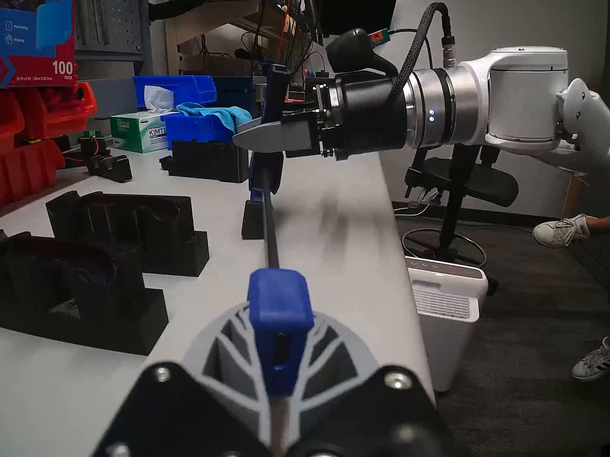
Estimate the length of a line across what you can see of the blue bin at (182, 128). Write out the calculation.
Physical size: about 12.4 cm
Edge pixels: (166, 132), (223, 125)
Apparent size = sqrt((223 - 166)^2 + (132 - 125)^2) = 57 px
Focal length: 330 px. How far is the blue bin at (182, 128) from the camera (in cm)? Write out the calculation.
Distance from the camera = focal length * physical size / apparent size = 330 * 12.4 / 57 = 71.8 cm
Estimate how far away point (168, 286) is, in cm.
25.1
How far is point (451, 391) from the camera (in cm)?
109.4
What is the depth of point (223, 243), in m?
0.32
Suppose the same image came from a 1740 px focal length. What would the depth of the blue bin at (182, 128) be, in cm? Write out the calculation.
Distance from the camera = focal length * physical size / apparent size = 1740 * 12.4 / 57 = 378.5 cm
